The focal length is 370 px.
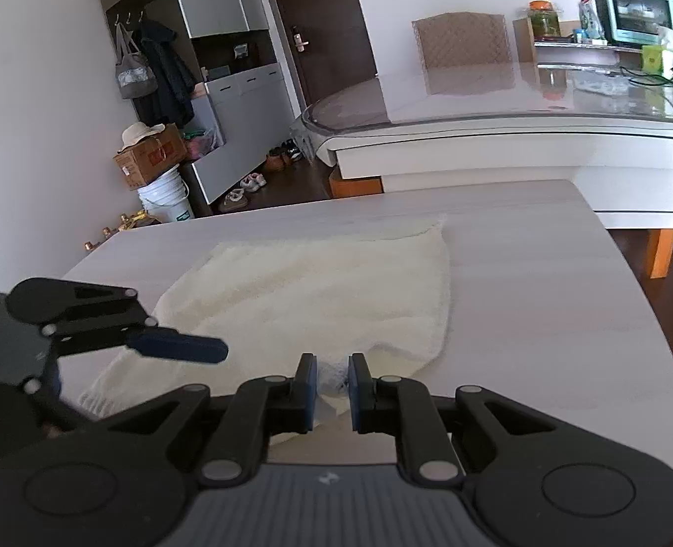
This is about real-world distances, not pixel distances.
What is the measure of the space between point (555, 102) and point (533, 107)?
5.7 centimetres

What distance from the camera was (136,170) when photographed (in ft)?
6.146

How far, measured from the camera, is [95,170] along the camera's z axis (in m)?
1.816

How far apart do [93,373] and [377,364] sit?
273mm

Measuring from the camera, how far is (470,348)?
0.227 meters

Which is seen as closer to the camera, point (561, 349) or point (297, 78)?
point (561, 349)

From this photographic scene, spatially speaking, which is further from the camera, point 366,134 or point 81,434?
point 366,134

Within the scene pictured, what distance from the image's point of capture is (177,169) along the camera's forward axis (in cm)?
220.5

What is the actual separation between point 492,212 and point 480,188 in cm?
6.6

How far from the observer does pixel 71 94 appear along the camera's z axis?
1.570 meters

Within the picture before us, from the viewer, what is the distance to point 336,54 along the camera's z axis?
10.098ft

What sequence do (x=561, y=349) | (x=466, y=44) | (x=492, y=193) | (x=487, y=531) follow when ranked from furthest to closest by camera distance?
(x=466, y=44), (x=492, y=193), (x=561, y=349), (x=487, y=531)

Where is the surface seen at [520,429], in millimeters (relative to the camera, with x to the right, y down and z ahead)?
(42, 35, 72)

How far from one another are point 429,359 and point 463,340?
2.8cm

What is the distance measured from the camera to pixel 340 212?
45.7 cm

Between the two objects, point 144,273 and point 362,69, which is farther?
point 362,69

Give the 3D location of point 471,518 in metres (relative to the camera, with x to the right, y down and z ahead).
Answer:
(0.019, 0.034, 0.041)

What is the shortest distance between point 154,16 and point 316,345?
9.349ft

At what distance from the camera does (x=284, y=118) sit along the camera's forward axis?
3.273 metres

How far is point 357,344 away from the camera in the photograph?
0.256 metres

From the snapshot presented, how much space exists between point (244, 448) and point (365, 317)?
8.70 inches

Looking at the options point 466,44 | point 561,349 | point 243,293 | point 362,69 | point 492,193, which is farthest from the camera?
point 362,69

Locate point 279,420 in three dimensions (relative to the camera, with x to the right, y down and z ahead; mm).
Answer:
(-15, 40, 94)
